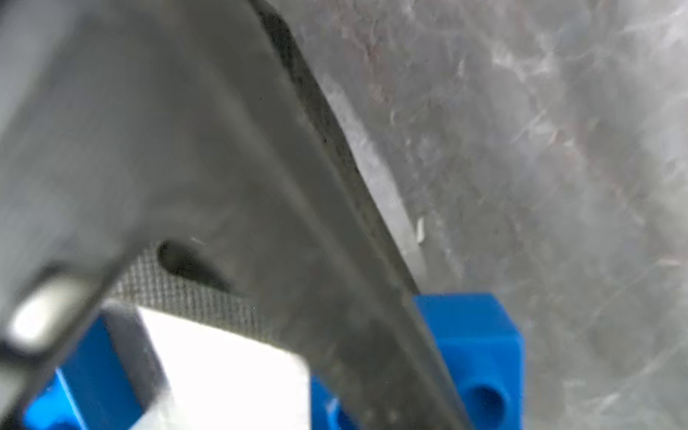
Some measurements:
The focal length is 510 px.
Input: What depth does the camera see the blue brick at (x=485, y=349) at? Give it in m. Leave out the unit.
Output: 0.08
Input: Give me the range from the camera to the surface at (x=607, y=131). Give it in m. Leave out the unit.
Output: 0.12
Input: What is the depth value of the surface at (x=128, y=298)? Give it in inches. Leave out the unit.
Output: 5
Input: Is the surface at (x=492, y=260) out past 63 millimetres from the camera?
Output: yes
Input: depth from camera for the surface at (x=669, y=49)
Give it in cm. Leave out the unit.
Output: 11
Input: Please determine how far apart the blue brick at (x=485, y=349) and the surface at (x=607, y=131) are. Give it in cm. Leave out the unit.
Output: 7
